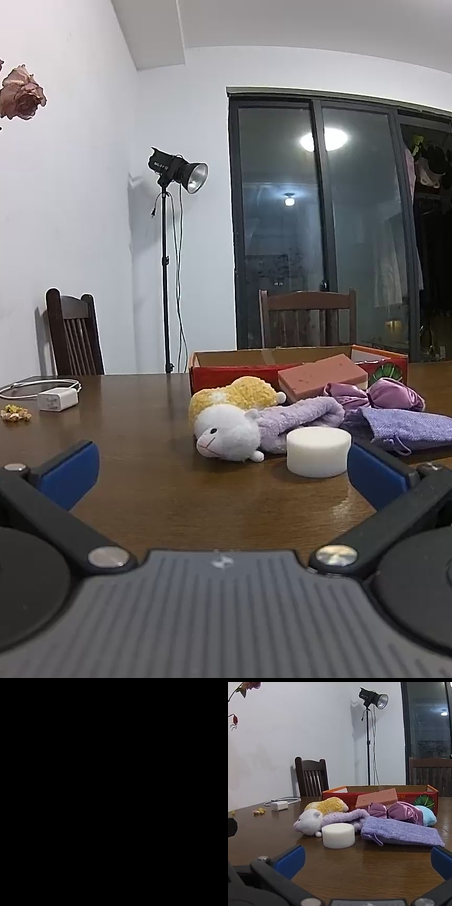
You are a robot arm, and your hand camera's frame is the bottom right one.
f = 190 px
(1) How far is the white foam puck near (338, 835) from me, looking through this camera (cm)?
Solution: 32.8 cm
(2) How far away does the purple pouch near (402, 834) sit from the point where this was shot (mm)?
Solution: 312 mm
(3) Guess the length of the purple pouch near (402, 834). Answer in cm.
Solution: 13.8 cm
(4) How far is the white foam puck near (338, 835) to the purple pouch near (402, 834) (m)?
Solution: 0.108 m
